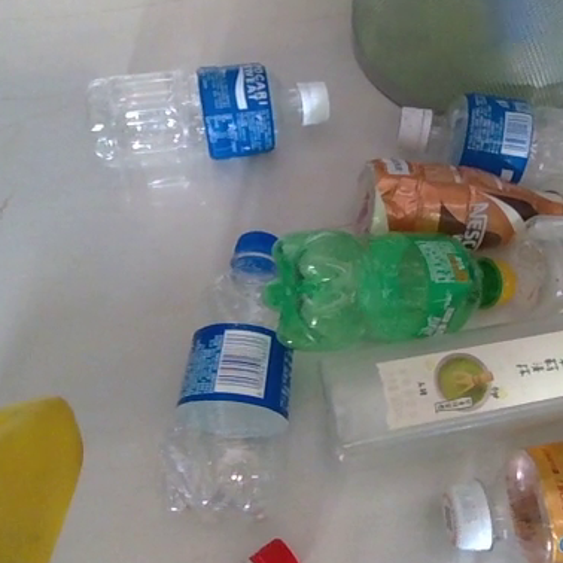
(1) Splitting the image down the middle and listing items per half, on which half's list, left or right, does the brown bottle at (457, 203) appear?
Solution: right
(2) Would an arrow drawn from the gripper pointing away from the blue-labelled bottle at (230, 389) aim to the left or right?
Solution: right
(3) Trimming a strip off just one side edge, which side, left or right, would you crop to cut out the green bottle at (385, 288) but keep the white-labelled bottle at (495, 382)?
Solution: left
